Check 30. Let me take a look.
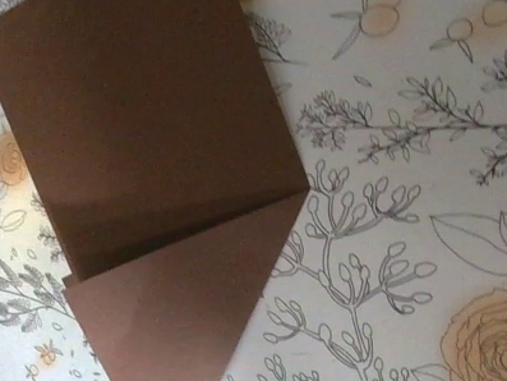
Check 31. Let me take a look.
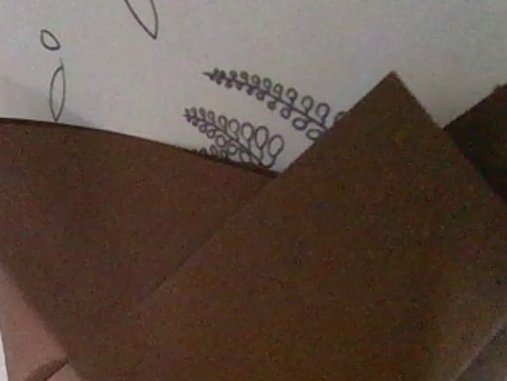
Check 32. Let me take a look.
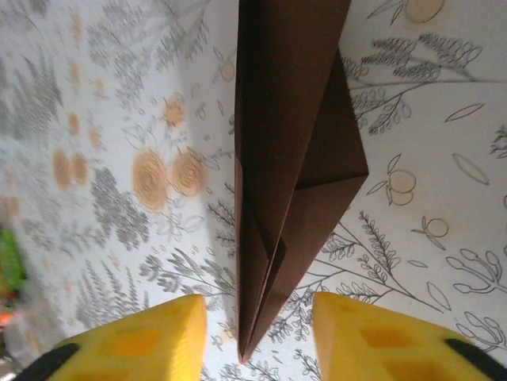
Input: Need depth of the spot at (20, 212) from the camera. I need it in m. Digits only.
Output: 0.403
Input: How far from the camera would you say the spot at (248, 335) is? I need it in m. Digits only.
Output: 0.159
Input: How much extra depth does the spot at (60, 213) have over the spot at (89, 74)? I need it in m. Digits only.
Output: 0.078
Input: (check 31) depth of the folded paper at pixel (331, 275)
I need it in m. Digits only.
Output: 0.067
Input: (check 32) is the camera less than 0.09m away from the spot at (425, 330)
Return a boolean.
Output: true
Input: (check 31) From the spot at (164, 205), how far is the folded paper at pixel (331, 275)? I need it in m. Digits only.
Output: 0.023
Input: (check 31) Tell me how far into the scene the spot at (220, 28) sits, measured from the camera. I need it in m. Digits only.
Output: 0.068
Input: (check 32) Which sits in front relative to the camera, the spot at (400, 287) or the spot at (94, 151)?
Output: spot at (400, 287)
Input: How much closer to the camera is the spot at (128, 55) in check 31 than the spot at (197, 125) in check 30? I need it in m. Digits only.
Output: 0.094
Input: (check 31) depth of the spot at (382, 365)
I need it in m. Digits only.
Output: 0.067
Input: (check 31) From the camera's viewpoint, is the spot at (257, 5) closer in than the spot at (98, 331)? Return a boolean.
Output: true
